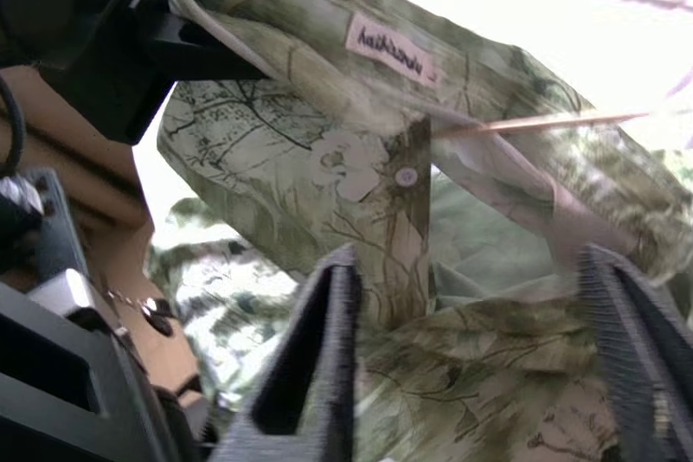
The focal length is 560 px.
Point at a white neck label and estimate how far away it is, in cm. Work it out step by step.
Pixel: (375, 41)
Opposite edges: (348, 28), (437, 73)
Size in pixels = √((437 − 348)² + (73 − 28)²) = 100 px
True size ≈ 4.0 cm
Distance = focal length × true size ÷ size in pixels = 560 × 4.0 ÷ 100 = 22.4 cm
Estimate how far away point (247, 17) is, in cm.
22.5
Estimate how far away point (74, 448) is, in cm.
38.8
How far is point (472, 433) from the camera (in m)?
0.364
